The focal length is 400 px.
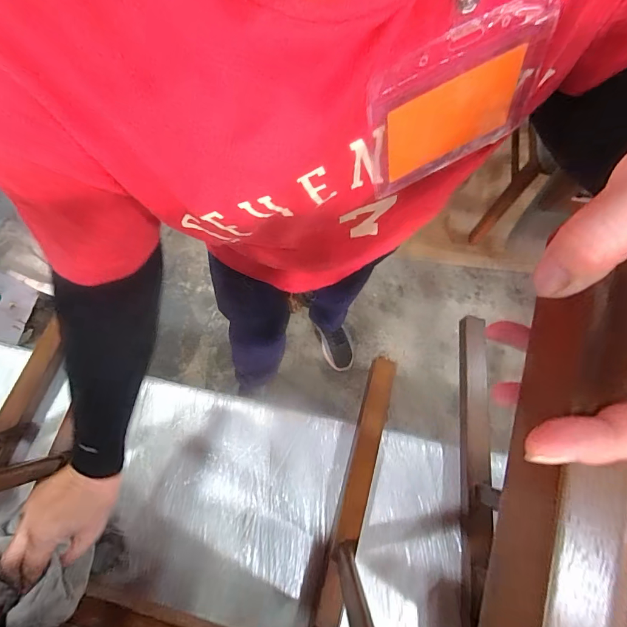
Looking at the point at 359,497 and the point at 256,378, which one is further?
the point at 256,378

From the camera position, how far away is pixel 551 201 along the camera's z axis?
1144mm

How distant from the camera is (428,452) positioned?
0.623 m

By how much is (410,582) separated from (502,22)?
2.049ft

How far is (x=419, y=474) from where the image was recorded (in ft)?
2.002

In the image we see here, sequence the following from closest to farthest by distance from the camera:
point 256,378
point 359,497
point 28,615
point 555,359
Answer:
point 555,359
point 28,615
point 359,497
point 256,378

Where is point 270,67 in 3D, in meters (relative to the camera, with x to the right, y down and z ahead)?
(-0.019, -0.110, 0.174)

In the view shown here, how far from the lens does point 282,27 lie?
165 millimetres

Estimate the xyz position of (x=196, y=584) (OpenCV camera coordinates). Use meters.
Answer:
(-0.158, 0.363, 0.534)

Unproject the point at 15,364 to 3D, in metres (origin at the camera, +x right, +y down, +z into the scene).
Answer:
(-0.501, 0.086, 0.645)

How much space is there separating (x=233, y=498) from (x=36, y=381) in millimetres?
347

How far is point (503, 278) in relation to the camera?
1518 millimetres

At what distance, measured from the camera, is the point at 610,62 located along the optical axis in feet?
0.868

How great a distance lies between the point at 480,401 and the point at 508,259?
951mm

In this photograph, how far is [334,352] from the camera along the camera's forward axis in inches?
52.67

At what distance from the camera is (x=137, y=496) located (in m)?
0.569

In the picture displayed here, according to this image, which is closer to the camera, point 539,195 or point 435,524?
point 435,524

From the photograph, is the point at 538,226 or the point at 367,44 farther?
the point at 538,226

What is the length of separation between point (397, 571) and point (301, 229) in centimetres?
50.5

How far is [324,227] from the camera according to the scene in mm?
311

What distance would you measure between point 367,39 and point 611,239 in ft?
0.428

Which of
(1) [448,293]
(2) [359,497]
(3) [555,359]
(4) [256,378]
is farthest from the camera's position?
(1) [448,293]

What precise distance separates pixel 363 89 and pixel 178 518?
590 millimetres
